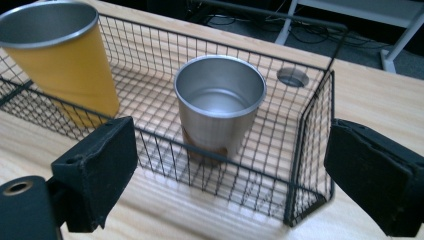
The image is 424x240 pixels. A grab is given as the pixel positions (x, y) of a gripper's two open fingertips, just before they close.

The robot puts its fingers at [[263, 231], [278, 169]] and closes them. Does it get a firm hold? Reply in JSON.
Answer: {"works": true}

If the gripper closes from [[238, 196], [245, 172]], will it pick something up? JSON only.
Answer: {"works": true}

